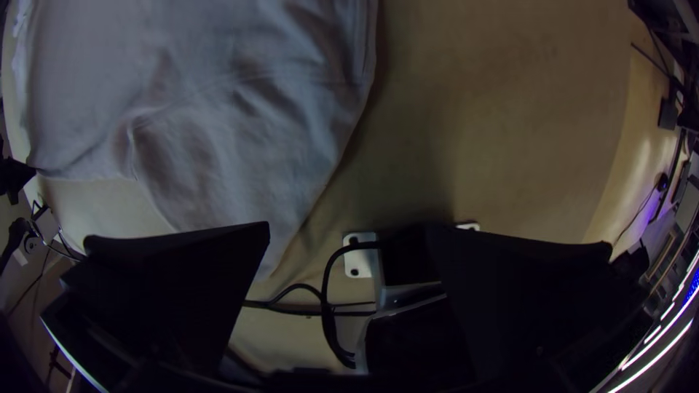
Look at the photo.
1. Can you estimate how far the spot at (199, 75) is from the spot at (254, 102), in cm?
roughly 4 centimeters
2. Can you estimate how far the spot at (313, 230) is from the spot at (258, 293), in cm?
roughly 12 centimeters
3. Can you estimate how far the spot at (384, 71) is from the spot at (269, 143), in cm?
roughly 8 centimeters
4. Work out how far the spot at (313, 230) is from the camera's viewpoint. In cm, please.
roughly 19 centimeters
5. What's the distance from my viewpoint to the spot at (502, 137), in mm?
roughly 156 millimeters
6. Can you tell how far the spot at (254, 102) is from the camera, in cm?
roughly 14 centimeters
